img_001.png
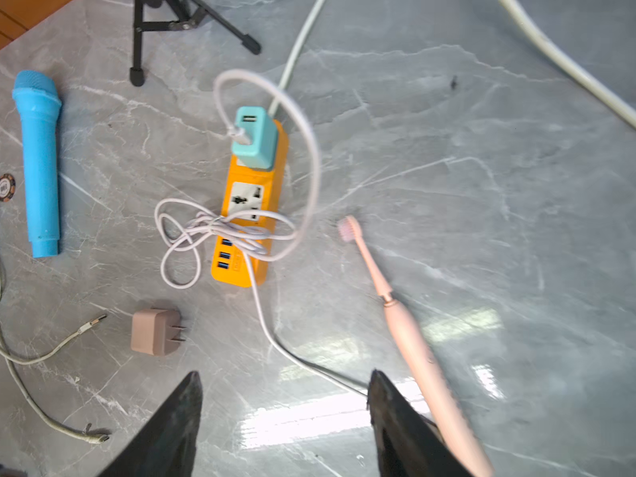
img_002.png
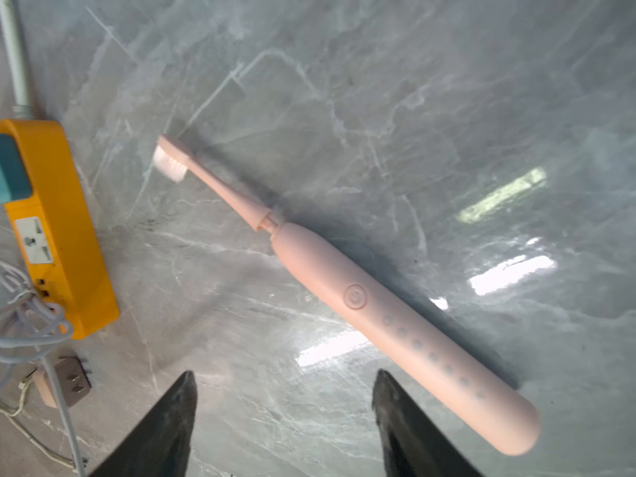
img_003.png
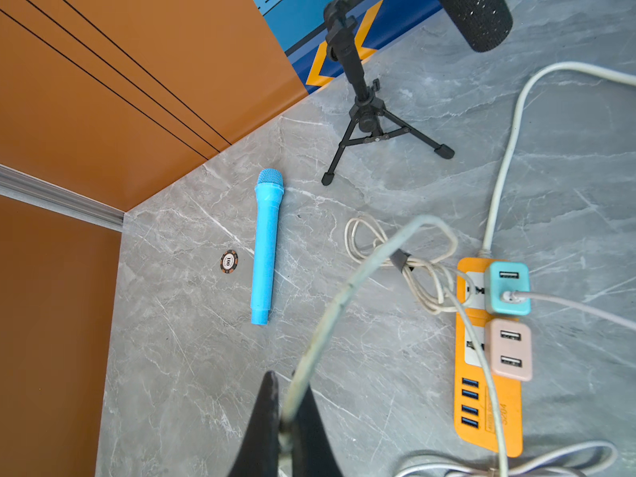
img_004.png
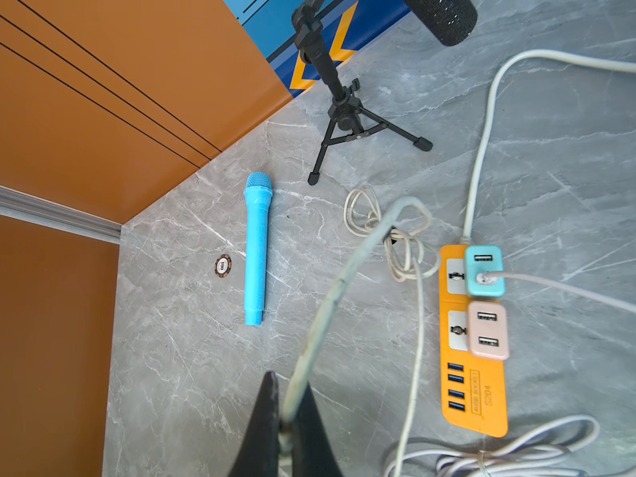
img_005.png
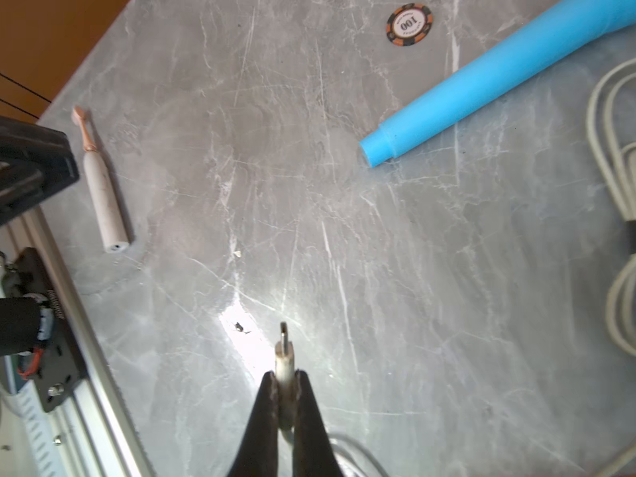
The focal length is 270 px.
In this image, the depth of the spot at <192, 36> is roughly 0.322 metres.
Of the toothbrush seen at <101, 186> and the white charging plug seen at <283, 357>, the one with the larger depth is the toothbrush.
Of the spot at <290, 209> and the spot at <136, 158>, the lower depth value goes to the spot at <290, 209>.
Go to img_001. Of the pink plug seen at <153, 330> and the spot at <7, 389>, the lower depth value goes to the pink plug seen at <153, 330>.
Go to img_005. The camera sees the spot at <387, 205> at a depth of 0.244 metres.
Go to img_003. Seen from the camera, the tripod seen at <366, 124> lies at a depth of 0.334 metres.
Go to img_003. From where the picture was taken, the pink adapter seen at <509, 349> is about 0.231 metres away.
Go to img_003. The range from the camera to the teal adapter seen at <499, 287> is 0.245 metres.
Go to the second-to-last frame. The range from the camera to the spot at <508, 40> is 0.365 metres.
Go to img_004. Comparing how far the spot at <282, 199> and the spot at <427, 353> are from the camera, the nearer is the spot at <427, 353>.
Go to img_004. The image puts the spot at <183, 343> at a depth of 0.475 metres.
